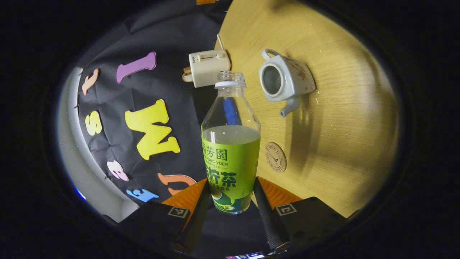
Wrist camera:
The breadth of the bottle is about 5.3 centimeters.
